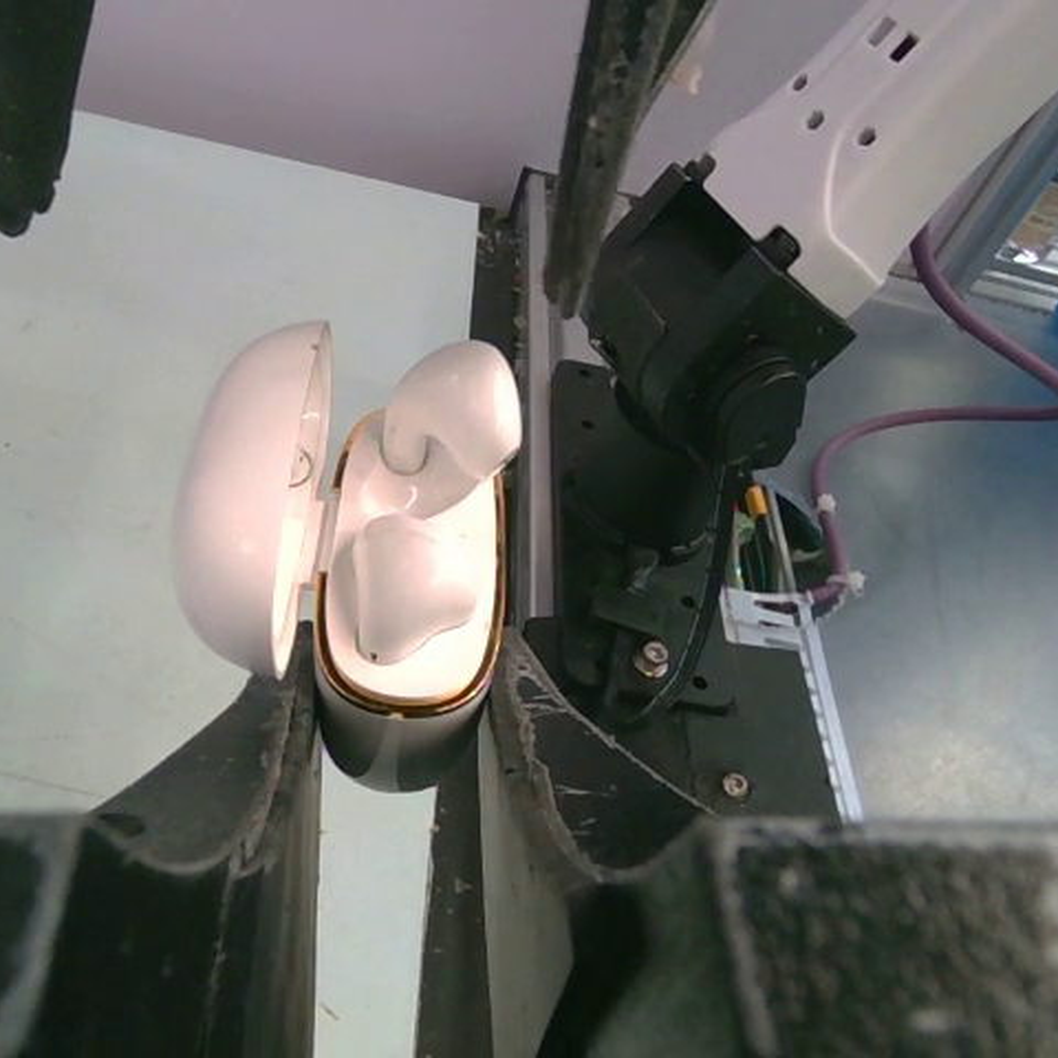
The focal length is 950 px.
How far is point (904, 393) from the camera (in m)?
0.552
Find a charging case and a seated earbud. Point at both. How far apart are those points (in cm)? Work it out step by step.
Charging case: pixel (276, 516), depth ≈ 10.2 cm
Seated earbud: pixel (413, 574), depth ≈ 11.0 cm
Offset in the image plane ≈ 1.6 cm
Depth offset = 11.0 - 10.2 = 0.8 cm
Total distance = √(offset in the image plane² + depth offset²) = √(1.6² + 0.8²) = 1.8 cm
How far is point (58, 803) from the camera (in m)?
0.296
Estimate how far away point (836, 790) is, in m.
0.355
